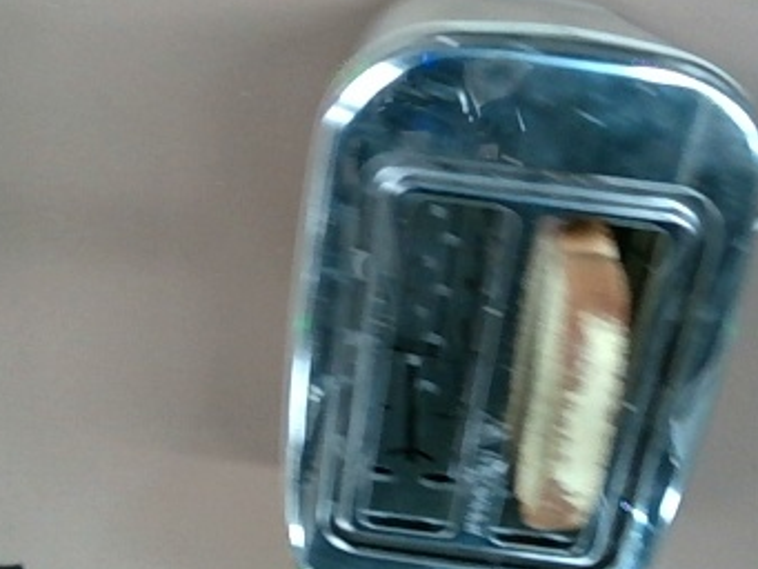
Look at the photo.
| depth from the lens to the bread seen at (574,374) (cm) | 27.2 |
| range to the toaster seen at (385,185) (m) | 0.288 |
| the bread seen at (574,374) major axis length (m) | 0.112 |
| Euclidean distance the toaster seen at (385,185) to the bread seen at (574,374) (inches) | 3.4 |
